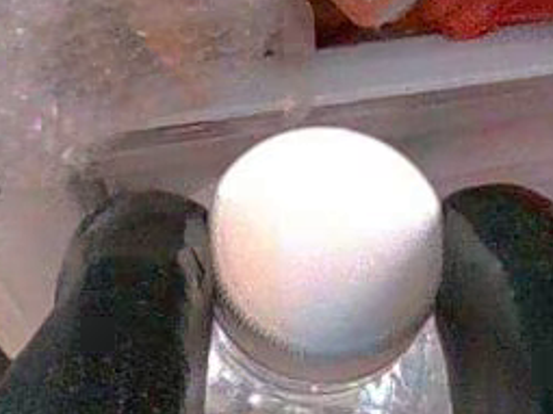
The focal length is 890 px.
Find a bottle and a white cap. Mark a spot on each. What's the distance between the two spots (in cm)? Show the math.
Bottle: pixel (328, 373), depth ≈ 9.4 cm
White cap: pixel (324, 215), depth ≈ 9.4 cm
Difference across the image ≈ 1.7 cm
Depth difference = 9.4 − 9.4 = 0.0 cm
Straight-line distance = √(difference across the image² + depth difference²) = √(1.7² + 0.0²) = 1.7 cm
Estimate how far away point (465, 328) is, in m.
0.088
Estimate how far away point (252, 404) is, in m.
0.116
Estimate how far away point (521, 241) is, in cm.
8.3
